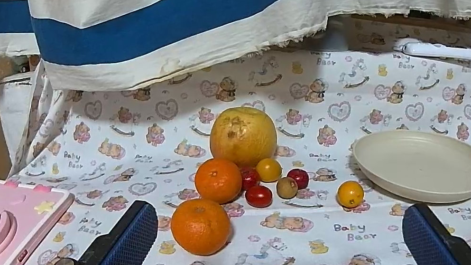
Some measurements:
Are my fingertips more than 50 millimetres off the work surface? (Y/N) Y.
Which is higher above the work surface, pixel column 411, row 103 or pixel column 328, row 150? Pixel column 411, row 103.
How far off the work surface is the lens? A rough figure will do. About 176 millimetres.
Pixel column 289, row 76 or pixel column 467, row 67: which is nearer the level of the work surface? Pixel column 289, row 76.
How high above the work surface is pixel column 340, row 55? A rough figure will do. About 139 millimetres.
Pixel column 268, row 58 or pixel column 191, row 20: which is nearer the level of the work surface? Pixel column 268, row 58.
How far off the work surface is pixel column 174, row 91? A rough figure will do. About 90 millimetres.
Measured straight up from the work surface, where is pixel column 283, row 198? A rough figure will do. About 0 millimetres.
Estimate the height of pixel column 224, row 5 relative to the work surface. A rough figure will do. About 208 millimetres.
